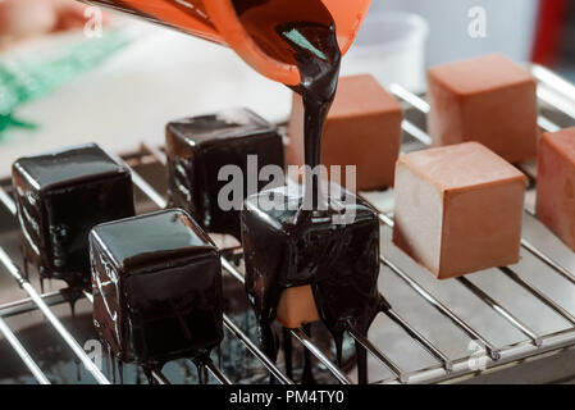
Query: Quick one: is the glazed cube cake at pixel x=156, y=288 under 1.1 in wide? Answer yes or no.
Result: no
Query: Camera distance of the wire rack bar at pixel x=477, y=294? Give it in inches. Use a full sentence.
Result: By my estimate, the wire rack bar at pixel x=477, y=294 is 31.9 in from the camera.
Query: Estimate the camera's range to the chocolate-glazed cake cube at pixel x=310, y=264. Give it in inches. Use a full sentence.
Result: Seen from the camera, the chocolate-glazed cake cube at pixel x=310, y=264 lies at a depth of 29.9 in.
